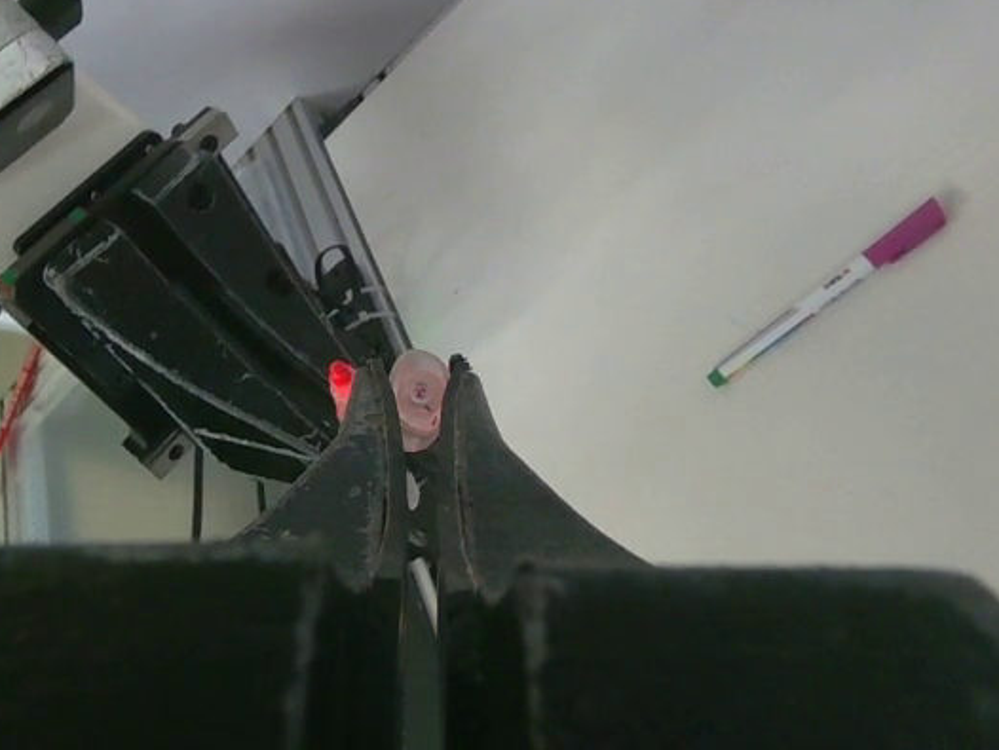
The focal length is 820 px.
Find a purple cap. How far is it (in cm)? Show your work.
Position in the image: (906, 232)
Edges: (872, 263), (940, 209)
Apparent span = √((940 − 872)² + (263 − 209)²) = 87 px
Actual span ≈ 4.0 cm
Depth = focal length × actual span ÷ apparent span = 820 × 4.0 ÷ 87 = 37.7 cm
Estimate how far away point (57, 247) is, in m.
0.203
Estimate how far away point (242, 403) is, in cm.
22.3
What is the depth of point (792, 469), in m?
0.406
